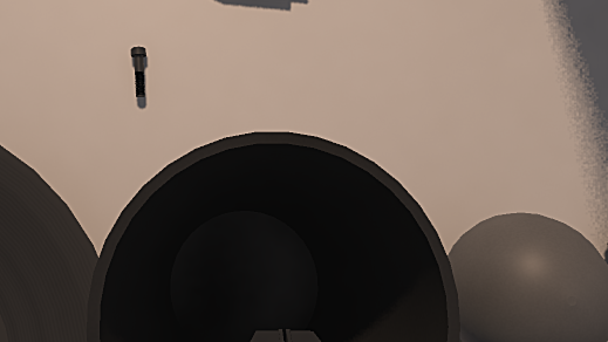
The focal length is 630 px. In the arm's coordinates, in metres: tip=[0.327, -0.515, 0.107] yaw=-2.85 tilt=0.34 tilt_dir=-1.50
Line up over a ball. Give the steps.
Ball: pixel (530, 282)
Spot straight below the gripper: (245, 295)
Gap right in the image: about 0.087 m
Gap up in the image: about 0.009 m
Image right, in the arm's axes = (cos(yaw), sin(yaw)) = (cos(-2.85), sin(-2.85)) = (-0.958, -0.287)
Image up, in the arm's axes = (-sin(yaw), cos(yaw)) = (0.287, -0.958)
Move = gap right * image right + gap up * image up = 0.087 * (-0.958, -0.287) + 0.009 * (0.287, -0.958) = (-0.081, -0.034) m
Goal = tip + move = (0.327, -0.515) + (-0.081, -0.034) = (0.246, -0.549) m
Length of the move = sqrt((-0.081)^2 + (-0.034)^2) = 0.088 m
Lined up already (within 0.02 m)? 0.088 >= 0.02, so no
